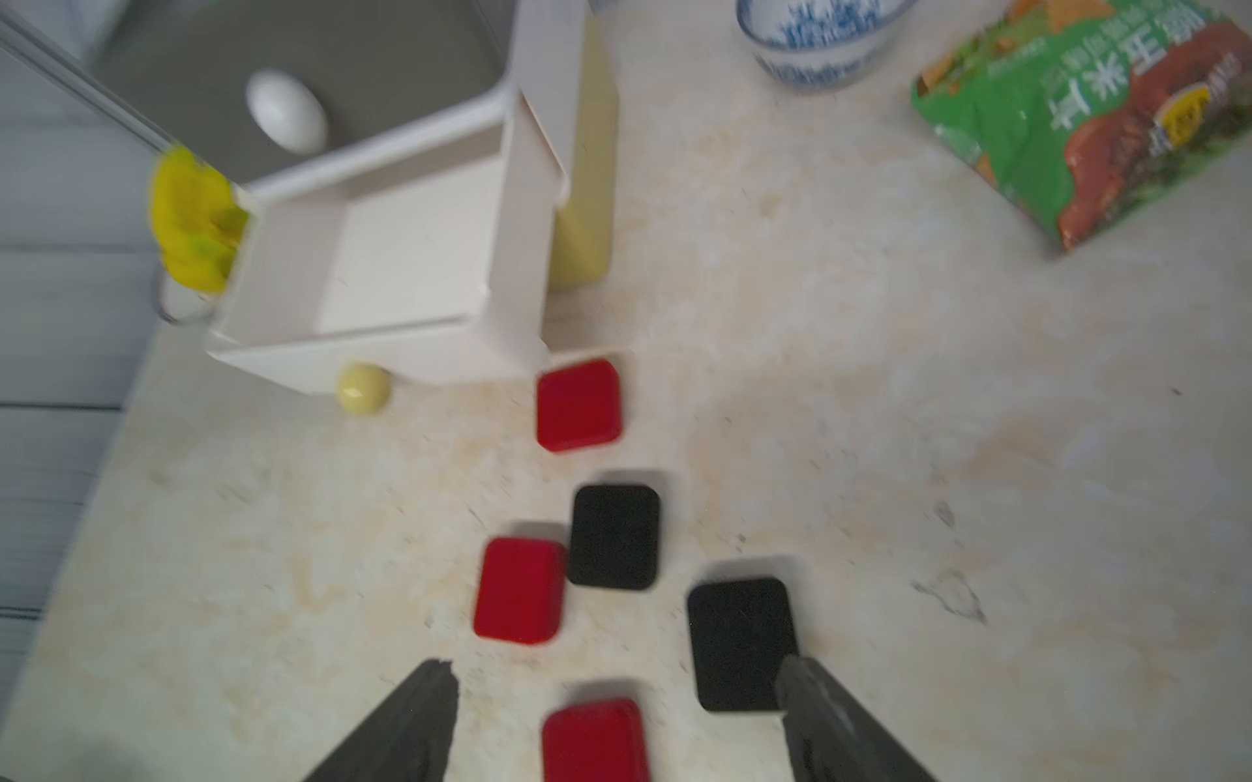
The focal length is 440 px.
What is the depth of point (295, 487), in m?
0.378
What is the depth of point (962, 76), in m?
0.241
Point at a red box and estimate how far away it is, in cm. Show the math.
Location: (592, 741)
Endpoints: (542, 743), (645, 738)
Apparent size = √((645 − 542)² + (743 − 738)²) = 103 px
True size ≈ 5.4 cm
Depth = focal length × true size ÷ apparent size = 440 × 5.4 ÷ 103 = 23.1 cm
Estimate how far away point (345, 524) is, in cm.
34.9
